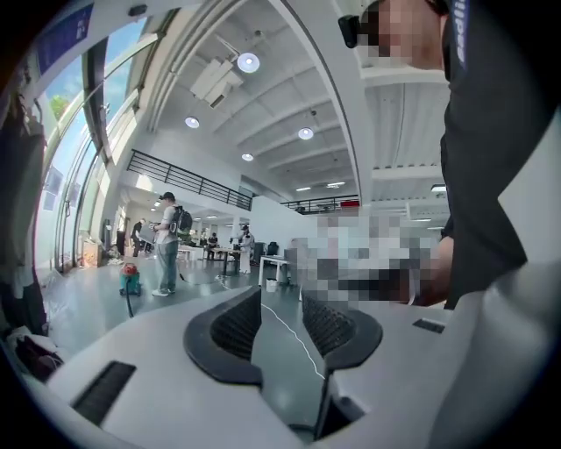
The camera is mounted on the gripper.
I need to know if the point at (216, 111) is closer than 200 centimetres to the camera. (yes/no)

No

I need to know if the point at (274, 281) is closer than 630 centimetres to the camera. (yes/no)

Yes

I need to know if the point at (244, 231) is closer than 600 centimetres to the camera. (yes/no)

Yes

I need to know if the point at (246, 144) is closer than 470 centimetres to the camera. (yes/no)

No

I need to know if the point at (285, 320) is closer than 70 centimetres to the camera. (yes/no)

No

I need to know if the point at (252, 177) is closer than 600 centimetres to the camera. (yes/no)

No

